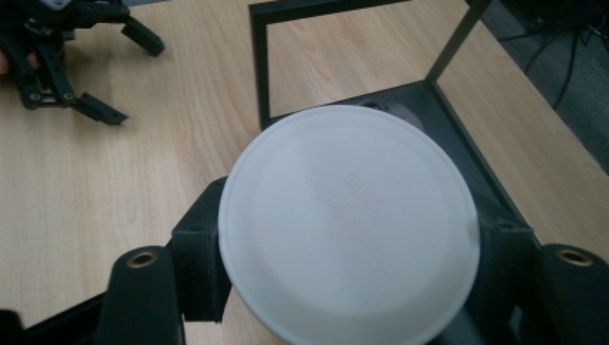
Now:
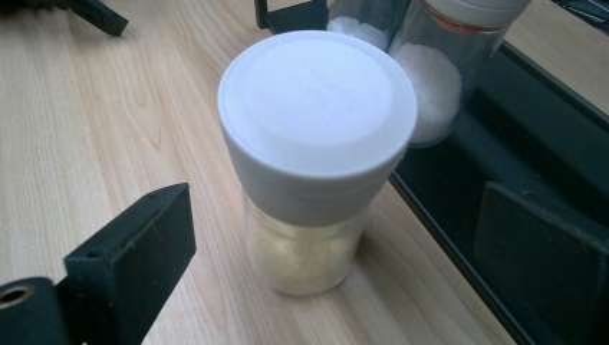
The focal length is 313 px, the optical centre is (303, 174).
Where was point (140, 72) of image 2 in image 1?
[134, 176]
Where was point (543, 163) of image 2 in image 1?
out of view
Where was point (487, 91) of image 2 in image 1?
hidden
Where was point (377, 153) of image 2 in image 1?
moved
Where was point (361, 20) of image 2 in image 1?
hidden
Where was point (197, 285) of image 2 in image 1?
out of view
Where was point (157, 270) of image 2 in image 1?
on the gripper
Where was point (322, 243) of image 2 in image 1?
out of view
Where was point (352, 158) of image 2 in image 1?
moved
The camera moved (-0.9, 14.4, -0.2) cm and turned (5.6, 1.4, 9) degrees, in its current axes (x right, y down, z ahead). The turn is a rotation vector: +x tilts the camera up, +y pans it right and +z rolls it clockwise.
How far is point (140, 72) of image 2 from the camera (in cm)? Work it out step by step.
Match in image 1: (134, 176)
Lens distortion: small
Corrected for the turn = (134, 176) rotated by (-5.6, -1.4, -9) degrees = (127, 235)
Parallax in y = 235 - 72 = 163 px
Pixels from centre = 235 - 174 = 61 px
Depth = (focal length × move down - pixels from centre × move ahead) / parallax = (313 × 14.4 - 61 × (-0.2)) / 163 = (4507.2 - (-12.2)) / 163 = 4519.4 / 163 = 27.7 cm
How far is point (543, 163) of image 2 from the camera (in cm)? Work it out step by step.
Match in image 1: out of view, so can't triangulate
Depth by eye ≈ 23.4 cm
